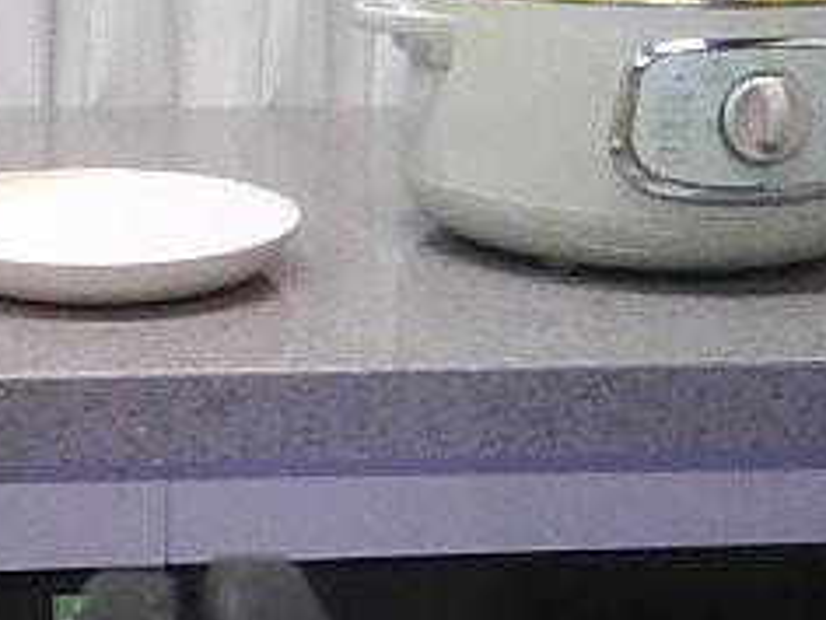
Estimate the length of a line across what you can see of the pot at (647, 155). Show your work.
Real span ≈ 12.1 cm
Edges: (647, 1), (647, 267)
Apparent span = 267 - 1 = 266 px
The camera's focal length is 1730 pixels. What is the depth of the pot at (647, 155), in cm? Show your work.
Distance = focal length × real span / apparent span = 1730 × 12.1 / 266 = 78.7 cm
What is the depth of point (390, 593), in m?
0.730
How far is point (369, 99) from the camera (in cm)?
131.7
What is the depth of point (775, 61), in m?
0.767
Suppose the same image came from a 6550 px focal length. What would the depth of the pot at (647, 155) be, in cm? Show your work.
Distance = focal length × real span / apparent span = 6550 × 12.1 / 266 = 298.0 cm
